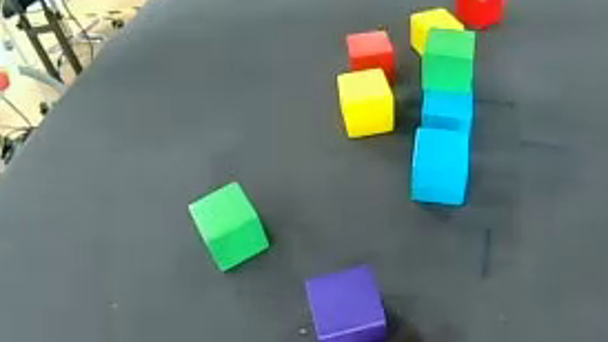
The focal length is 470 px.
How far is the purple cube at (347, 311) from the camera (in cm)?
19.9
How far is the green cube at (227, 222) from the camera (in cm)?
25.1
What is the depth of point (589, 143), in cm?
27.4
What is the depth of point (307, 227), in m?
0.265
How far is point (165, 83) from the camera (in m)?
0.372
